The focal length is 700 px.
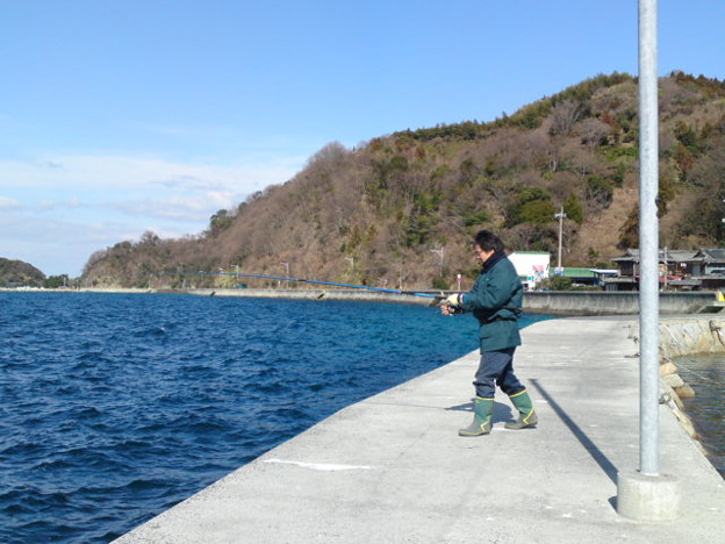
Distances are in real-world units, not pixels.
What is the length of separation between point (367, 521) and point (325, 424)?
2.87 meters

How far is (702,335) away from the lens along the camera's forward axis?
77.2 feet

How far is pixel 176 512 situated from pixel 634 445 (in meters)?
3.84

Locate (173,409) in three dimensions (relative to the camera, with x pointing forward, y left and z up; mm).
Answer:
(12453, 3362, -2452)

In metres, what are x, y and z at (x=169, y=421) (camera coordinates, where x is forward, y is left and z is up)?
(11.37, 3.14, -2.43)

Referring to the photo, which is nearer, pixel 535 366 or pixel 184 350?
pixel 535 366

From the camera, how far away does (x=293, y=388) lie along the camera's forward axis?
14688 mm

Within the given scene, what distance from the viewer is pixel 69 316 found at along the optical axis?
164ft

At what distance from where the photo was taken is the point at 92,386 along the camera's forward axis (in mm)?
15312

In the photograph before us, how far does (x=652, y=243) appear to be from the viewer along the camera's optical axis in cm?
431

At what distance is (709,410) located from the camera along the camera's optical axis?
11438mm

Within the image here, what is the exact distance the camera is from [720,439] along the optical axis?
29.9ft

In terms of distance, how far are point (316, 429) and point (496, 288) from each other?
2209 mm

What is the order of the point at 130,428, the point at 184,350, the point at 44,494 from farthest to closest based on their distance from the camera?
1. the point at 184,350
2. the point at 130,428
3. the point at 44,494

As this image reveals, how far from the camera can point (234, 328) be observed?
36156 mm

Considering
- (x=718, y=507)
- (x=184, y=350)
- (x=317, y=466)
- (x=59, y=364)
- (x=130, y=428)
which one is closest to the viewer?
(x=718, y=507)

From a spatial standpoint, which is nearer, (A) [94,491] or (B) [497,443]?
(B) [497,443]

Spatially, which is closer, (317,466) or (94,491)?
(317,466)

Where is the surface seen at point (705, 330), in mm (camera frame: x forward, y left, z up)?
(23984, -11776, -2012)

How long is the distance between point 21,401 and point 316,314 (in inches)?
1654

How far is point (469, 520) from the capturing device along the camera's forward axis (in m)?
4.15

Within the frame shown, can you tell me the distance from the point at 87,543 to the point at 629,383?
7142 mm

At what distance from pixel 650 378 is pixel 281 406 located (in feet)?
30.1
